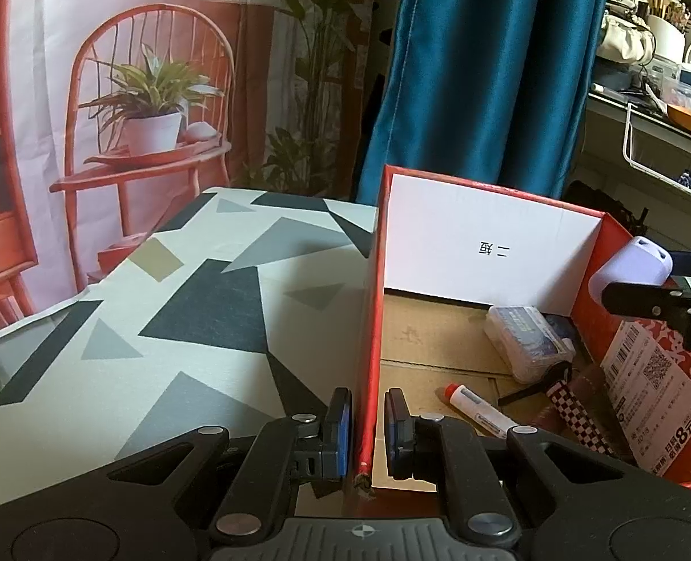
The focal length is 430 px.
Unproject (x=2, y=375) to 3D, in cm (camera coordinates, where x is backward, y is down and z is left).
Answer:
(-71.1, 20.2, 77.3)

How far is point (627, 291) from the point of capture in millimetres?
201

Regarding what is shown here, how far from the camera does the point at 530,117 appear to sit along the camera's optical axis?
0.577 metres

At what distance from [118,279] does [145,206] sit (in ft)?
1.923

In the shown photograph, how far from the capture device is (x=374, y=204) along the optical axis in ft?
2.126

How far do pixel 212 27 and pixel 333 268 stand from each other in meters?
0.733

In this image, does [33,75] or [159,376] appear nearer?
[159,376]

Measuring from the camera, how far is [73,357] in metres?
0.291

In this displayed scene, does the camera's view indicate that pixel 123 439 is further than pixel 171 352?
No

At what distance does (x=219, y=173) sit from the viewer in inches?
40.39

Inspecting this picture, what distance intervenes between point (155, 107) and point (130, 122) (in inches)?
2.58

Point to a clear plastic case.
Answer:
(530, 335)

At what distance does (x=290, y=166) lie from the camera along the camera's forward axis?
1.206 meters

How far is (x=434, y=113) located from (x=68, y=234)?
0.752 m

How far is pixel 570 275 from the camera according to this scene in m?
0.387

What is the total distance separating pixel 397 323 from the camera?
0.376m

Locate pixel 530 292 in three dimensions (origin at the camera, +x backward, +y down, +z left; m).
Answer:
(-0.396, 0.011, -0.183)

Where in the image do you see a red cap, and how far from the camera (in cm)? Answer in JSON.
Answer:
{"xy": [451, 390], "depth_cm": 30.3}

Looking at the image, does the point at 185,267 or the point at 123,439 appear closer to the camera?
the point at 123,439

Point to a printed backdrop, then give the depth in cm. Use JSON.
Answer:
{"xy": [87, 84], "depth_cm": 66.5}

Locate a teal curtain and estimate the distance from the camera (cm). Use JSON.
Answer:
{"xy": [487, 55], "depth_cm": 49.2}
